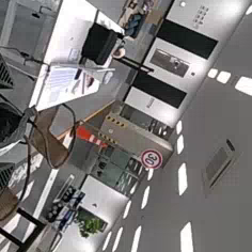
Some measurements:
The depth gap between the surface at (198, 139) and the farther surface at (158, 60) is 8.8 feet.
Along the camera's viewing axis, the surface at (234, 174) is 11.4 feet out.
Of the surface at (174, 219) and the surface at (181, 70), the one with the larger depth is the surface at (181, 70).
Looking through the camera, the surface at (162, 48) is about 27.9 feet away.
From where the picture was taken, the surface at (77, 230) is about 29.9 feet away.
Measured in 3D, the distance from the surface at (181, 70) to the surface at (162, 48) is 3.5 feet.
As the crow flies, the surface at (77, 230) to the surface at (174, 219) is 19.2 feet.
